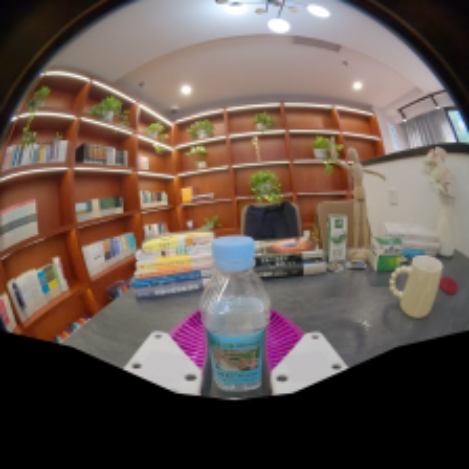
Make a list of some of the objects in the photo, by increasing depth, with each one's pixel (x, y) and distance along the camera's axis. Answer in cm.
book: [149, 281]; 38.2 cm
book: [195, 283]; 40.1 cm
book: [308, 269]; 40.6 cm
green and white box: [336, 222]; 44.1 cm
wooden mannequin figure: [361, 241]; 45.6 cm
chair: [342, 206]; 99.6 cm
chair: [294, 229]; 100.6 cm
green potted plant: [262, 120]; 207.1 cm
green potted plant: [202, 128]; 219.9 cm
green potted plant: [264, 185]; 221.5 cm
green potted plant: [199, 153]; 236.2 cm
green potted plant: [212, 222]; 261.5 cm

